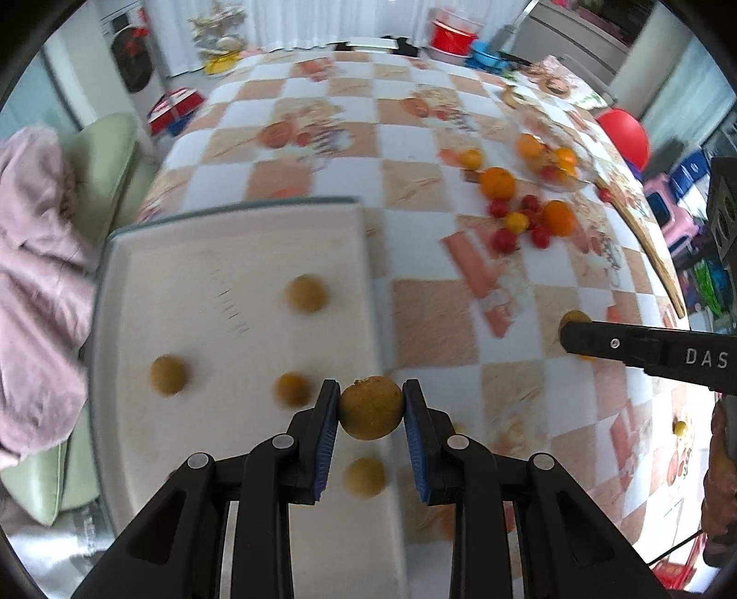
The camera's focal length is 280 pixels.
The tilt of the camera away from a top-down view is 21°.
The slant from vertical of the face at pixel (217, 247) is 87°.
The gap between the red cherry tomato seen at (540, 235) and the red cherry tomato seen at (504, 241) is 0.028 metres.
